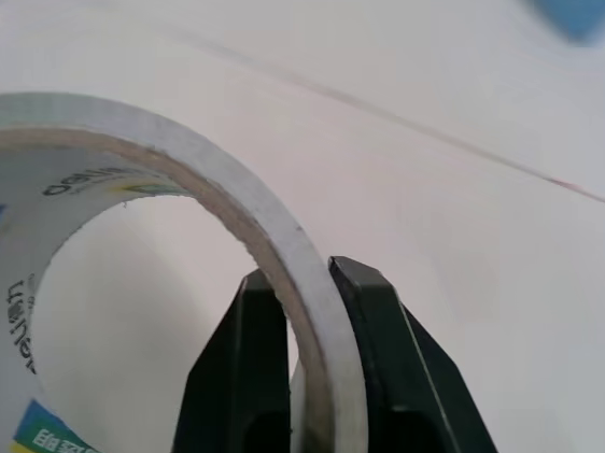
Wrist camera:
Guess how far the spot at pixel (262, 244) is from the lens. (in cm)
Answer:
6.2
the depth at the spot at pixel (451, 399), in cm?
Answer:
5.8
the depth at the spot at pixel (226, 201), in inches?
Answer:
2.4
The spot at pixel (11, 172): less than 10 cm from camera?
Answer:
Yes
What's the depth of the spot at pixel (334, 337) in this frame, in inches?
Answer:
2.4
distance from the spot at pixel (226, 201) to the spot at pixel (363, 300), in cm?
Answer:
2.6
